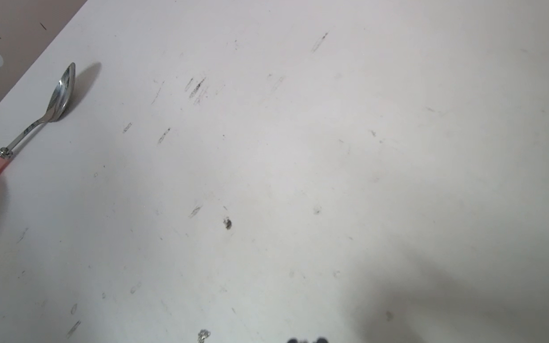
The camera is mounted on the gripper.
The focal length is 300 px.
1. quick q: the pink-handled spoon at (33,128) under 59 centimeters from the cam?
Yes
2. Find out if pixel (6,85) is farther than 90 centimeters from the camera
No
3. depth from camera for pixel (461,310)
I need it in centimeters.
Around 10.0 centimeters
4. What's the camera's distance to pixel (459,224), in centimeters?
Around 11.1 centimeters
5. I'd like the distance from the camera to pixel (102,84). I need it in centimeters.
Around 27.0 centimeters
